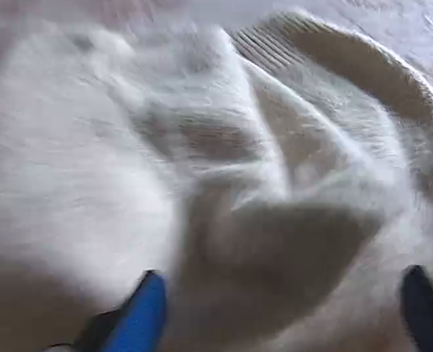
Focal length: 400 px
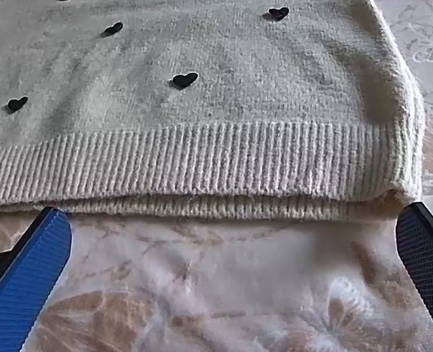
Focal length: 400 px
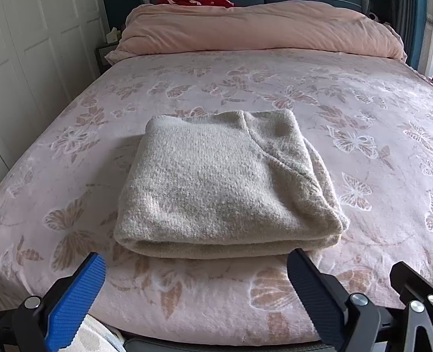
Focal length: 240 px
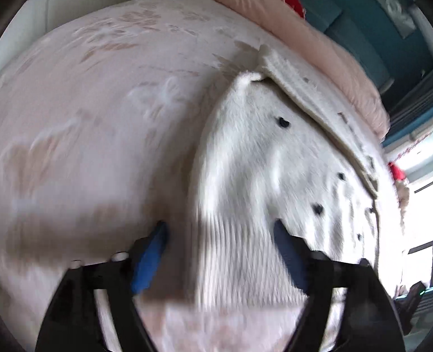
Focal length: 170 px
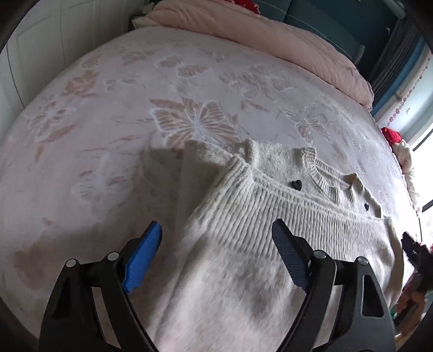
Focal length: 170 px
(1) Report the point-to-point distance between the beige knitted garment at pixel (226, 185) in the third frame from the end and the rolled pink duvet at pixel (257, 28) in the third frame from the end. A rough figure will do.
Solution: ~0.94 metres.
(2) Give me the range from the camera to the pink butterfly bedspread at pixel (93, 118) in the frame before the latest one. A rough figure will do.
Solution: ~0.11 metres.
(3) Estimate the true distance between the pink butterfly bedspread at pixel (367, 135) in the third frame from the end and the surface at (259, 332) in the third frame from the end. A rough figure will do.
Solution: ~0.44 metres.
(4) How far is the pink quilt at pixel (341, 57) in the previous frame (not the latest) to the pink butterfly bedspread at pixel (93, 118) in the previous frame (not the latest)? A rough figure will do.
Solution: ~1.24 metres.
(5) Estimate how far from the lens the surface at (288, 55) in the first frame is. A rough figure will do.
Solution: ~0.30 metres.
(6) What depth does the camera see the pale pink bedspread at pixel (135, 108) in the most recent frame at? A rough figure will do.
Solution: ~0.21 metres.
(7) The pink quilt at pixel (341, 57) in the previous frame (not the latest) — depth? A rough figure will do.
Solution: ~0.66 metres.
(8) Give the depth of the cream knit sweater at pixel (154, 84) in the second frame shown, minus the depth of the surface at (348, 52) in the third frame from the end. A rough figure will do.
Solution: -0.70 metres.
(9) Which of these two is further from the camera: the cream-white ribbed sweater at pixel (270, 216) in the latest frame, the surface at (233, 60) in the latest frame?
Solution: The surface at (233, 60) in the latest frame.
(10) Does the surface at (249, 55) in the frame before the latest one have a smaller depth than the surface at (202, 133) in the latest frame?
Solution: No.
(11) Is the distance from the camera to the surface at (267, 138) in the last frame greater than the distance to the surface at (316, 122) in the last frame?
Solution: No.
